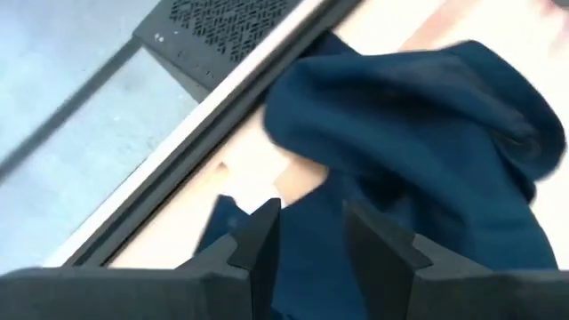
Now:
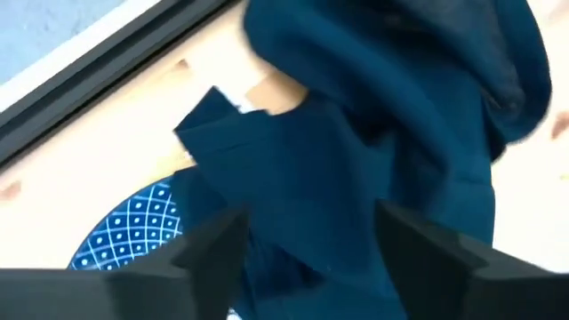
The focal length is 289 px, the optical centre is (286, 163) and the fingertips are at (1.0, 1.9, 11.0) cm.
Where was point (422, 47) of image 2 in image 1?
[420, 110]
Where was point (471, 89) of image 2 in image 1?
[480, 136]
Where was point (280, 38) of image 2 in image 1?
[294, 130]
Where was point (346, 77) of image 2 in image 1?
[352, 153]
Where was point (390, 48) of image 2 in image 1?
[389, 119]
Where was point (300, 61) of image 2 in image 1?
[314, 146]
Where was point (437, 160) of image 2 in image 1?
[455, 213]
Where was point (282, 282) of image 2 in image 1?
out of view
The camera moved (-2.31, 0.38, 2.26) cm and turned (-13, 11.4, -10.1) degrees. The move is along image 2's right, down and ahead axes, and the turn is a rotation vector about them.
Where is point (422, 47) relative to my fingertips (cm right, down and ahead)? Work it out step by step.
Same point in image 1: (420, 110)
Lens distortion: small
Without the rotation = (420, 110) rotated by (13, -11.4, 10.1) degrees = (374, 65)
Disparity in x = 374 − 422 = -48 px
Pixels from centre = 374 − 286 = 88 px
Depth = (focal length × move right − pixels from centre × move ahead) ÷ disparity = (289 × (-2.31) − 88 × 2.26) ÷ (-48) = (-667.59 − 198.88) ÷ (-48) = -866.47 ÷ (-48) = 18.1 cm
Right of the camera = (x − centre x) × depth ÷ focal length = (422 − 286) × 18.1 ÷ 289 = 8.5 cm
Down from the camera = (y − centre y) × depth ÷ focal length = (47 − 163) × 18.1 ÷ 289 = -7.3 cm
From the fingertips = (right, down, depth) − fingertips = (8.5, -7.3, 18.1) − (1.0, 1.9, 11.0) = (7.5, -9.2, 7.1) cm
Would the fingertips close on that exact spot? no
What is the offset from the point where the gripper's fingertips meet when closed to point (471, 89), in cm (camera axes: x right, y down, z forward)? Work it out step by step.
Same point in image 1: (480, 136)
Lens distortion: small
Without the rotation = (480, 136) rotated by (13, -11.4, 10.1) degrees = (417, 102)
Disparity in x = 417 − 471 = -54 px
Pixels from centre = 417 − 286 = 131 px
Depth = (focal length × move right − pixels from centre × move ahead) ÷ disparity = (289 × (-2.31) − 131 × 2.26) ÷ (-54) = (-667.59 − 296.06) ÷ (-54) = -963.65 ÷ (-54) = 17.8 cm
Right of the camera = (x − centre x) × depth ÷ focal length = (471 − 286) × 17.8 ÷ 289 = 11.4 cm
Down from the camera = (y − centre y) × depth ÷ focal length = (89 − 163) × 17.8 ÷ 289 = -4.6 cm
From the fingertips = (right, down, depth) − fingertips = (11.4, -4.6, 17.8) − (1.0, 1.9, 11.0) = (10.4, -6.5, 6.8) cm
Would the fingertips close on that exact spot? no
